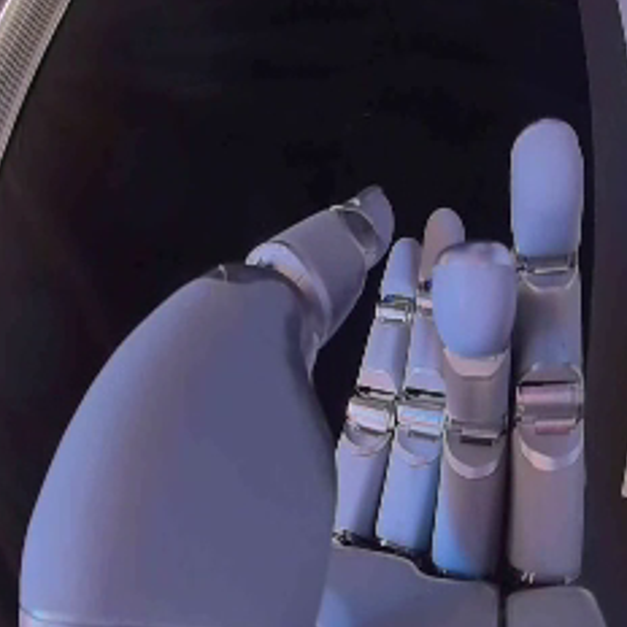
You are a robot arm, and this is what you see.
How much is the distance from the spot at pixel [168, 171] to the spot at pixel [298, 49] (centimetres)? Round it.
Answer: The distance is about 33 cm.
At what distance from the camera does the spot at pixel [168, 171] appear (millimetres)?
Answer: Somewhere near 707 mm.
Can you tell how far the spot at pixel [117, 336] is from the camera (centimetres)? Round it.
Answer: 68 cm or so.
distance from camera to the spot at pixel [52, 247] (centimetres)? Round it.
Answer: Looks like 80 cm.
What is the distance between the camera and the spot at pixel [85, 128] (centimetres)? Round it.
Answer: Roughly 85 cm from the viewpoint.
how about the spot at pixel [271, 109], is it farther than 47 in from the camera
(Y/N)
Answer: N
